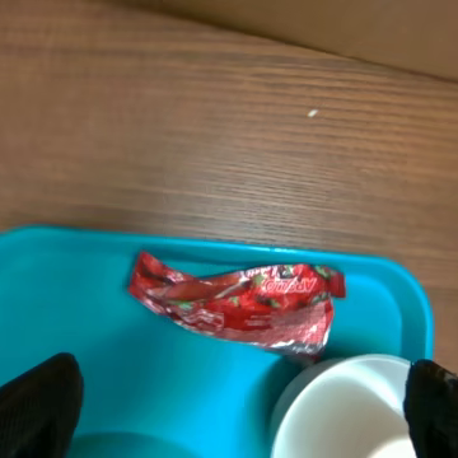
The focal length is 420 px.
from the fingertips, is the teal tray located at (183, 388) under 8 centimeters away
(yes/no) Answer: no
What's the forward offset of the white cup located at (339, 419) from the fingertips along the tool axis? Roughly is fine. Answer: Approx. 9 centimeters.
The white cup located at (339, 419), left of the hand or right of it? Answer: Right for the white cup located at (339, 419).
